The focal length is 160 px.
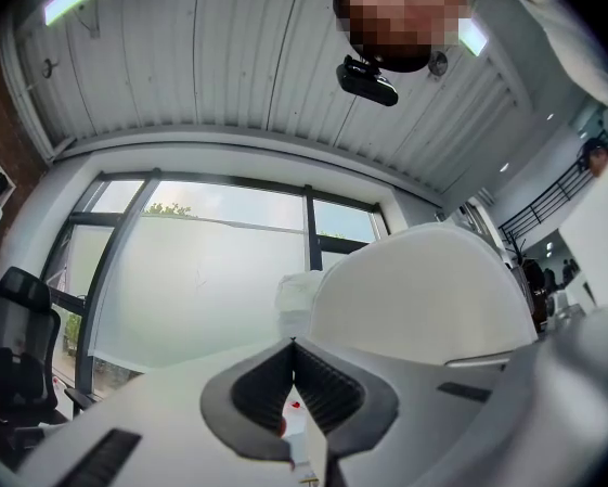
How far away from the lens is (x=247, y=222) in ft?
4.616

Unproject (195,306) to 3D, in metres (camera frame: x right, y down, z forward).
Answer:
(-0.748, 0.430, 0.939)

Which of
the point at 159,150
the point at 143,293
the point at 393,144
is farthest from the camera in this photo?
the point at 393,144

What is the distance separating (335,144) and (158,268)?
2.069 meters

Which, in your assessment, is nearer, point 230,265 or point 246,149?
point 230,265

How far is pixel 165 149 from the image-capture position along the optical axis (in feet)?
3.895

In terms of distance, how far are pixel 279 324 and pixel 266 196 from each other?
141.1 centimetres

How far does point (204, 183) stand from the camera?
4.983 feet

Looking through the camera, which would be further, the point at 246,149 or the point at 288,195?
the point at 288,195

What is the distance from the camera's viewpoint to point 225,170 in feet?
5.070

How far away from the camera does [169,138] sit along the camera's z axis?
1193 millimetres

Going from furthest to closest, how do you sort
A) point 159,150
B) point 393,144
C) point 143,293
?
point 393,144, point 159,150, point 143,293

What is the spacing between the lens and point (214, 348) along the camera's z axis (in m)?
0.845

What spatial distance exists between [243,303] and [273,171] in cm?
130.3

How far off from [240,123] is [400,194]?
6.453ft

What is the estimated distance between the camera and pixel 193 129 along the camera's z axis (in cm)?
124.3

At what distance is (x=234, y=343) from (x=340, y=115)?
7.103ft

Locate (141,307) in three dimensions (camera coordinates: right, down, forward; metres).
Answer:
(-1.157, 0.441, 0.792)

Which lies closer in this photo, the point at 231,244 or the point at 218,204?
the point at 231,244

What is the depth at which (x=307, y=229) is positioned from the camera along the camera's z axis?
1.475 meters

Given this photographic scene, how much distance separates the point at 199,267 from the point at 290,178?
125.6cm

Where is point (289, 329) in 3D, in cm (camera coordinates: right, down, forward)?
(-4.2, 27.4, 47.9)

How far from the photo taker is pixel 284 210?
1612 mm
